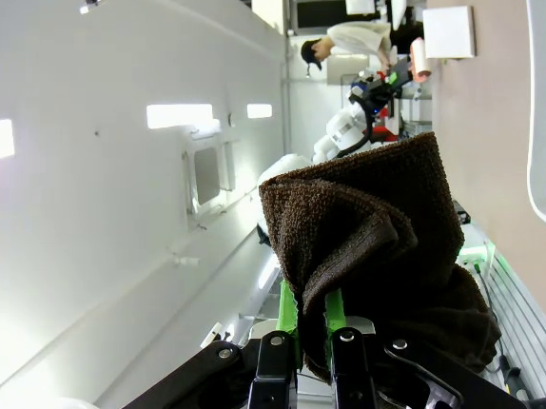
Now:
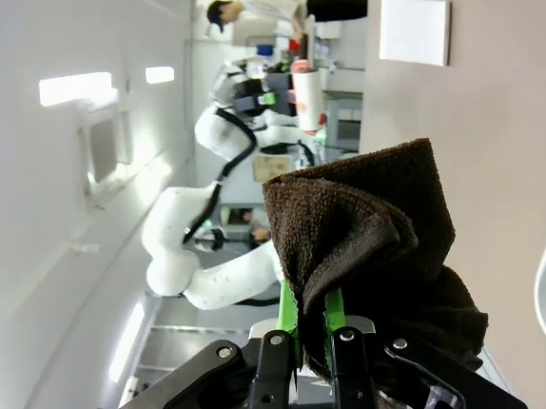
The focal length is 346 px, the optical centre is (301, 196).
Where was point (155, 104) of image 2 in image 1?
[255, 137]
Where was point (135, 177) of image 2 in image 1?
[236, 204]
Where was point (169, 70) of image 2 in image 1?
[268, 107]
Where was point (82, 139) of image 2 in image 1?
[186, 162]
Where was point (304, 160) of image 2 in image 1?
hidden
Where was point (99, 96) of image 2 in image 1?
[202, 124]
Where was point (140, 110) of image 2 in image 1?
[241, 143]
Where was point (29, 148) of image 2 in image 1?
[137, 165]
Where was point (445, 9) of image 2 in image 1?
[468, 12]
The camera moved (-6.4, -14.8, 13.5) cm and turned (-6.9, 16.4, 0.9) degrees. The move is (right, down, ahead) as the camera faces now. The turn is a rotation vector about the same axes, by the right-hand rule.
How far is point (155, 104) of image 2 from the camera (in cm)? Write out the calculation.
Same point in image 1: (255, 137)
Lens distortion: too large to triangulate
Estimated depth ≈ 387.1 cm
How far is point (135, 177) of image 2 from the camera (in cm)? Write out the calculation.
Same point in image 1: (236, 204)
Lens distortion: too large to triangulate
Estimated depth ≈ 344.1 cm
